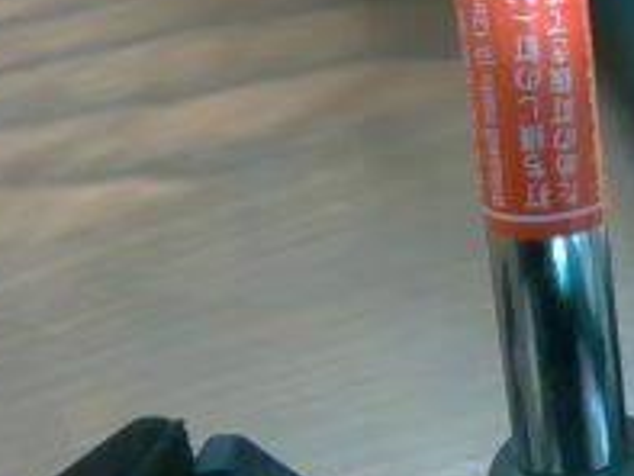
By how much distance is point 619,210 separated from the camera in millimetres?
246

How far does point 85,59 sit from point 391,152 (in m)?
0.08

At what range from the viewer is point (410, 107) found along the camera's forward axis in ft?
0.85

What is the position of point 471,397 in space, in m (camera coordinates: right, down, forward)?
(0.038, 0.038, 0.255)

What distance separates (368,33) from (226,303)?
0.244 feet

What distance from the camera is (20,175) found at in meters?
0.28

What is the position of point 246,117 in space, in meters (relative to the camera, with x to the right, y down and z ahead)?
(-0.016, -0.030, 0.270)

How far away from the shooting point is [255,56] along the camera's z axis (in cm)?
27.0

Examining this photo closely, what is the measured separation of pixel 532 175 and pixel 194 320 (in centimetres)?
20.2

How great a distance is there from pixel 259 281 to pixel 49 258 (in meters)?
0.05

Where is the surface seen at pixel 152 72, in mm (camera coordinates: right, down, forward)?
(-39, -42, 276)

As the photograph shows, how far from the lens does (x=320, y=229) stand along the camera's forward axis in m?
0.27

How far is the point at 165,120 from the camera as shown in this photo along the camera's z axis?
27.5 centimetres

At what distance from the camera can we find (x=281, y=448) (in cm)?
26.6

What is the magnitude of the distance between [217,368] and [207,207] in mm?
39

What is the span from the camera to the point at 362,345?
0.858 ft

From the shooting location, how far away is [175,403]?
0.896 feet

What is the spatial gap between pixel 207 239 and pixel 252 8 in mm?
59
